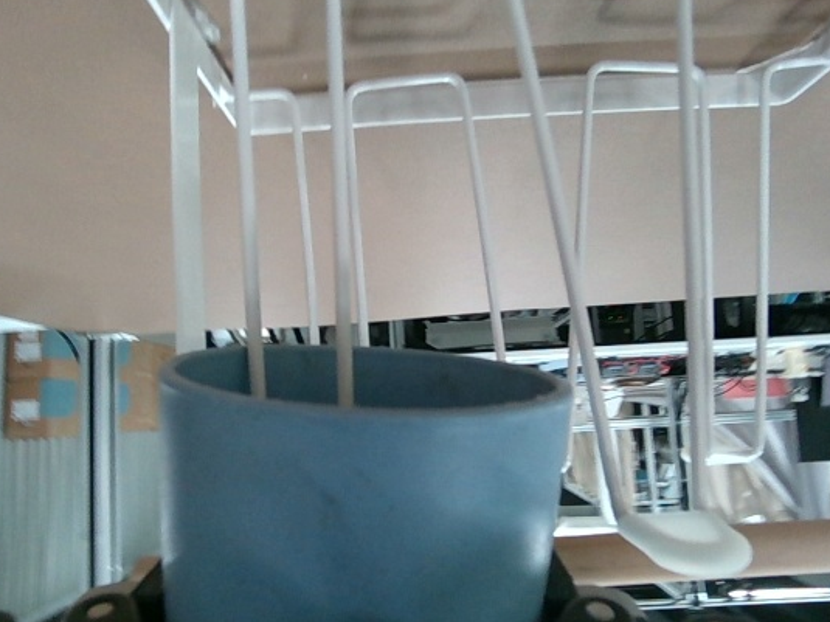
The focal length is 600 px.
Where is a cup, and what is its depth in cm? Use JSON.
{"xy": [362, 529], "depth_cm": 7.9}
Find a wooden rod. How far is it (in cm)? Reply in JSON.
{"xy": [788, 548], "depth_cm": 21.1}
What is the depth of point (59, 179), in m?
0.31
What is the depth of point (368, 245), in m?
0.47
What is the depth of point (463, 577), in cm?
8.4
